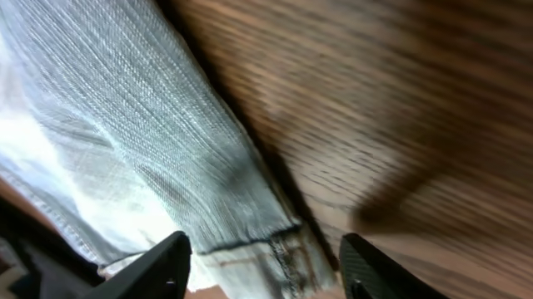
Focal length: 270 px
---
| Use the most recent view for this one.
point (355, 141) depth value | 8.2 centimetres |
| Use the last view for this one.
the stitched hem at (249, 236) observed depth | 11.4 centimetres |
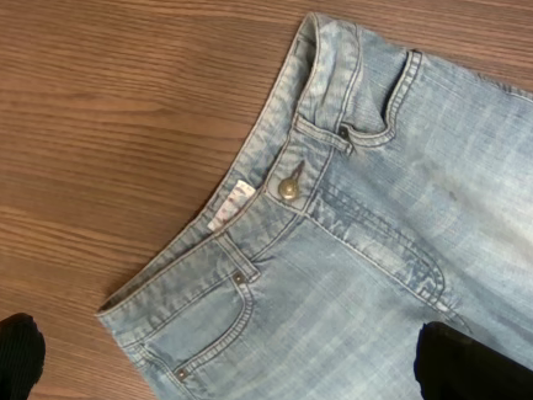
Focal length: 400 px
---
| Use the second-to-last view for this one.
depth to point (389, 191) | 8.6 centimetres |
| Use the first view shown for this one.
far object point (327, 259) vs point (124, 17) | point (327, 259) |
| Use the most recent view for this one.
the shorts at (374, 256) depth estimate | 35.8 centimetres |
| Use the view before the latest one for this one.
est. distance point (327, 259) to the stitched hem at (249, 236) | 3.4 centimetres |
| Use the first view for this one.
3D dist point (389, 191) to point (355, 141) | 2.0 centimetres |
